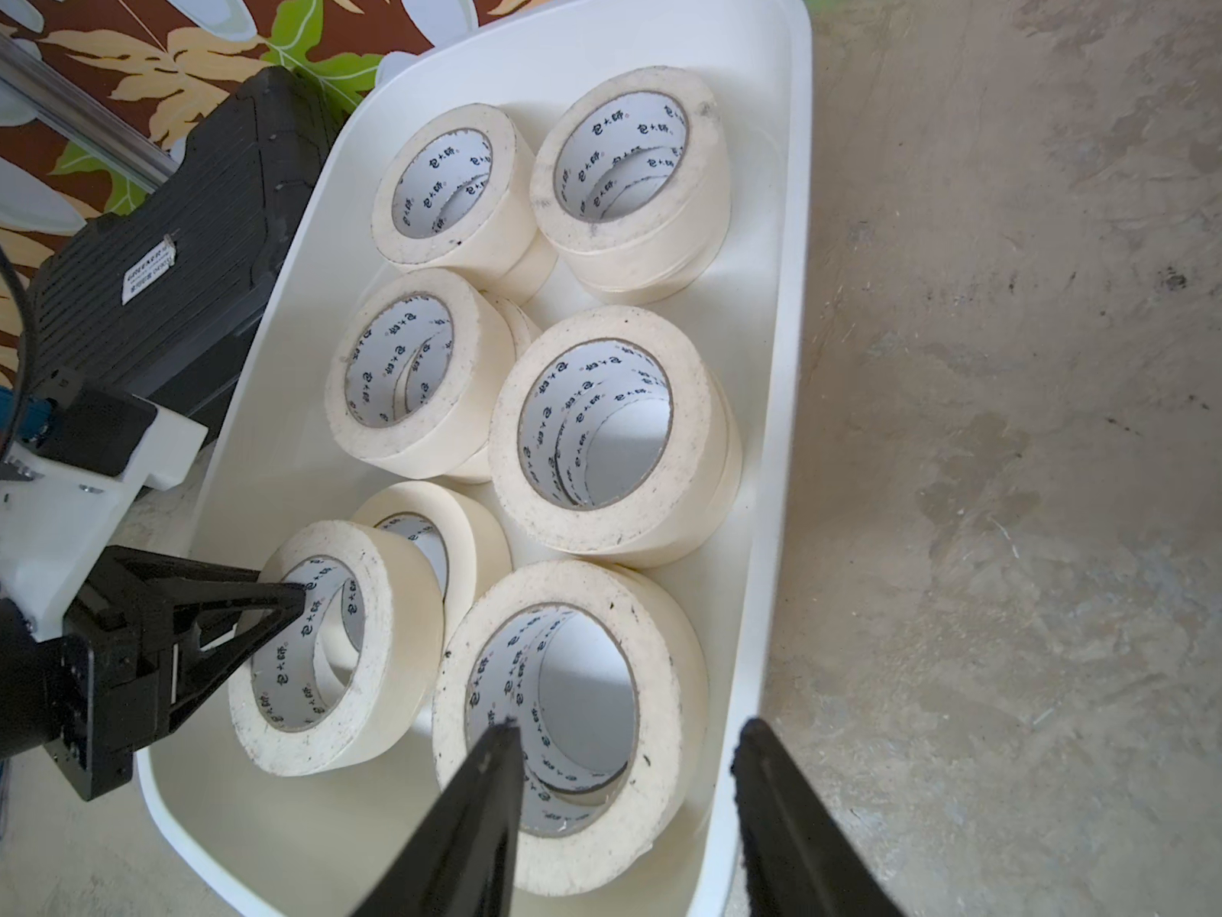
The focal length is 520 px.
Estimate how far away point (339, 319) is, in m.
0.372
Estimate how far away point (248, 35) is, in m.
0.486
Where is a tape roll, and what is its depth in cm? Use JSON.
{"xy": [612, 717], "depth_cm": 27.2}
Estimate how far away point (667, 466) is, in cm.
22.3
